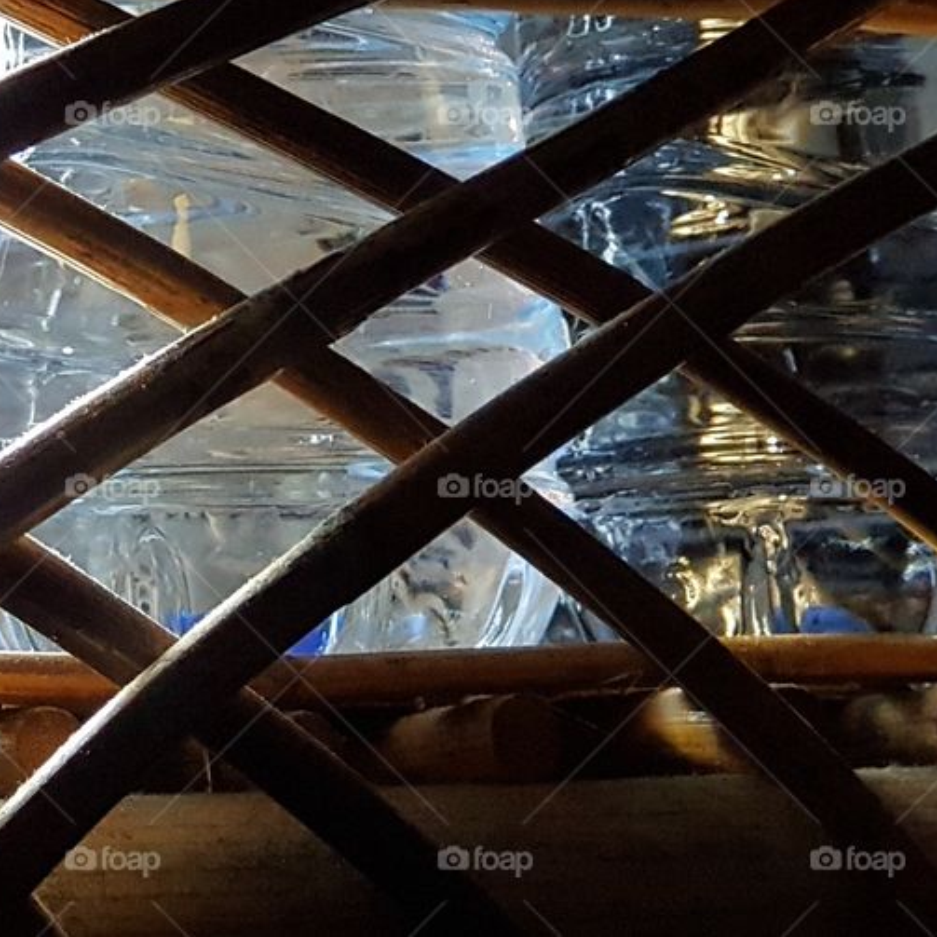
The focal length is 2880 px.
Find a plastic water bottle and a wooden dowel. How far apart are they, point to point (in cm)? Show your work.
Plastic water bottle: pixel (261, 244), depth ≈ 55.6 cm
Wooden dowel: pixel (677, 736), depth ≈ 42.0 cm
Offset in the image plane ≈ 10.6 cm
Depth offset = 55.6 - 42.0 = 13.6 cm
Total distance = √(offset in the image plane² + depth offset²) = √(10.6² + 13.6²) = 17.2 cm
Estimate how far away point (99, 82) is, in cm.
38.4
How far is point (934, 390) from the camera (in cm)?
56.6
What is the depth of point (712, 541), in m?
0.554
